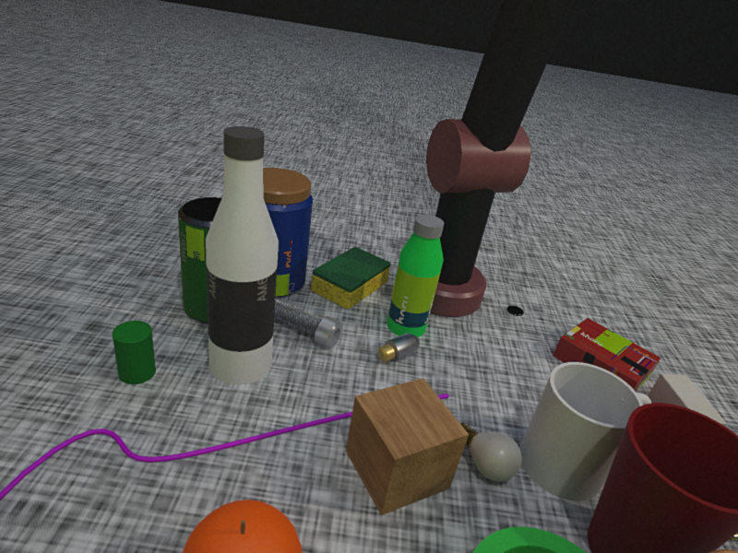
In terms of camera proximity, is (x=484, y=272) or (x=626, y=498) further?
(x=484, y=272)

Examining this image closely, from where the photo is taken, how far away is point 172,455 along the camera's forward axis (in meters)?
0.403

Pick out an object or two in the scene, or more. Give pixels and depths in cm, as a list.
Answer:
- cylinder (134,352): 44.7 cm
- plug (398,347): 53.1 cm
- mug (573,439): 39.7 cm
- block (404,444): 36.8 cm

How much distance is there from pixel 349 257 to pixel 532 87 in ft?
0.954

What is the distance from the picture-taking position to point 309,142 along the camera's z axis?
1.134 meters

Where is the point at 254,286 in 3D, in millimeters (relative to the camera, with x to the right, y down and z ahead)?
(-96, 8, 431)

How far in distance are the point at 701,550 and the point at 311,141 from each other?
1.003 m

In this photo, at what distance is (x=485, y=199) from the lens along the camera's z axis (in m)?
0.572

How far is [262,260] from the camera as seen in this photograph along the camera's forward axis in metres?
0.423

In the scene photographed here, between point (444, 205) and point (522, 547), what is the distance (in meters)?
0.362

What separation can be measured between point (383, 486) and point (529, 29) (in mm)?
403

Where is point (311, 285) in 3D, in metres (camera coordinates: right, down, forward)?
(-0.071, 0.011, 0.630)

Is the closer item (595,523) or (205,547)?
(205,547)

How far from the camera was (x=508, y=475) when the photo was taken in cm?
41.3

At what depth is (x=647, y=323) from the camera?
0.683 m

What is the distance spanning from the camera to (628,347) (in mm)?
577

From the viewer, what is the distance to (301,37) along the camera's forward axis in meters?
2.513
